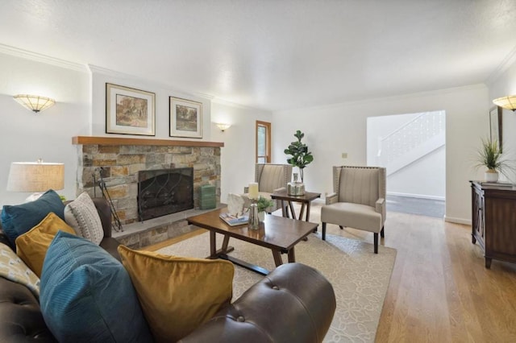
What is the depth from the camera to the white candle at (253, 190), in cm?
239.5
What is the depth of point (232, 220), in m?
2.385
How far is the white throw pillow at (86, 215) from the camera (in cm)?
171.1
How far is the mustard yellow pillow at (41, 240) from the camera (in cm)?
103.1
